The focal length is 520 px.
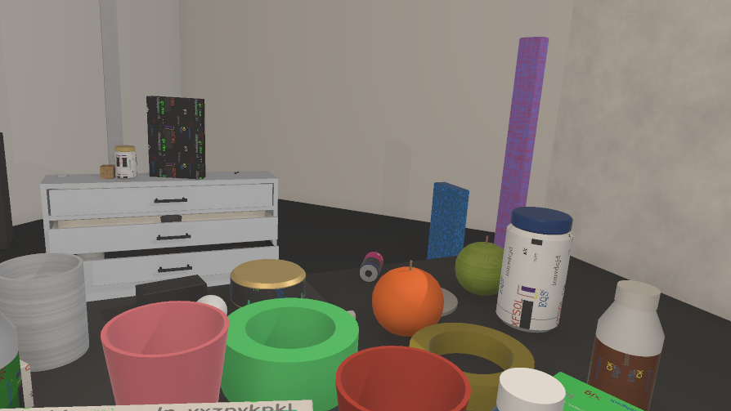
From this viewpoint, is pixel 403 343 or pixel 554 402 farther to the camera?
pixel 403 343

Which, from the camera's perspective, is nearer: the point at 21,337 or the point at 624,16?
the point at 21,337

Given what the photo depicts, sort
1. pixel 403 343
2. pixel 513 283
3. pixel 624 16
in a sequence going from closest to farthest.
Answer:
pixel 403 343
pixel 513 283
pixel 624 16

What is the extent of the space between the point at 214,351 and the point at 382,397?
0.11 metres

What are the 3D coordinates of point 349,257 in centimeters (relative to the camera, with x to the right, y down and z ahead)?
(-8.7, 28.7, 286.5)

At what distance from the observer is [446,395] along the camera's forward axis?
333mm

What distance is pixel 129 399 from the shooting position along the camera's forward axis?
0.32 m

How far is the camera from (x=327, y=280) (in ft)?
2.20

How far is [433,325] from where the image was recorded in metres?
0.51

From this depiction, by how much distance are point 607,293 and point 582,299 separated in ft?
0.16

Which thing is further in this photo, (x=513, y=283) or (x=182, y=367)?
(x=513, y=283)

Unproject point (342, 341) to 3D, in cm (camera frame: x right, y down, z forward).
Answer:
(-1.9, 11.0, 42.4)

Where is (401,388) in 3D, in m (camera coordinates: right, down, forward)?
(0.024, 0.123, 0.351)

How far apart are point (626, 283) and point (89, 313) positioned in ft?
1.69

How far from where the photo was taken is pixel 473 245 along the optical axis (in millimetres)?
648

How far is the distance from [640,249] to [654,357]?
0.37 metres

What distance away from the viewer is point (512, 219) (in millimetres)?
562

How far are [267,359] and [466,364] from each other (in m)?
0.20

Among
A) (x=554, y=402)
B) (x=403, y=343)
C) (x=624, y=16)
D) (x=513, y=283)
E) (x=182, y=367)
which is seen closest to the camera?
(x=554, y=402)

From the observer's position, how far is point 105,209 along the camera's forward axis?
1.80 meters

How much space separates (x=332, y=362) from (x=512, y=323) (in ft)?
0.81

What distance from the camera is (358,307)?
599 mm

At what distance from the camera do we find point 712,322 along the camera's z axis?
619mm
